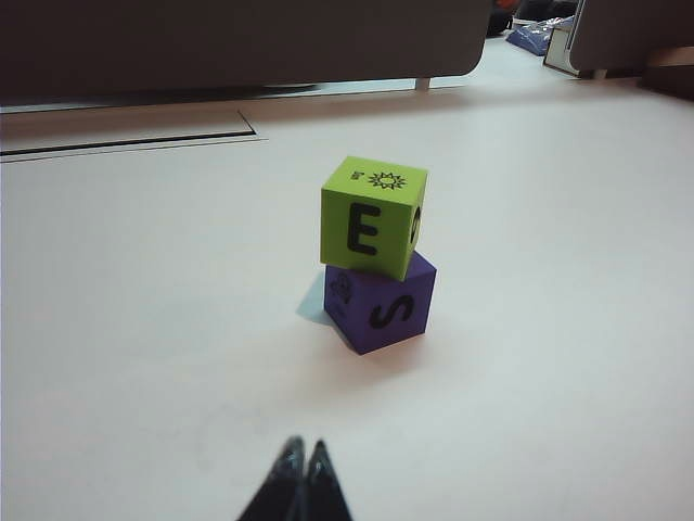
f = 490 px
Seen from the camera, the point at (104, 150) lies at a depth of 53.1 cm.
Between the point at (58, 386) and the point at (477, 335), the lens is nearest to the point at (58, 386).
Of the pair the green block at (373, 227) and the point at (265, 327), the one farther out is the point at (265, 327).
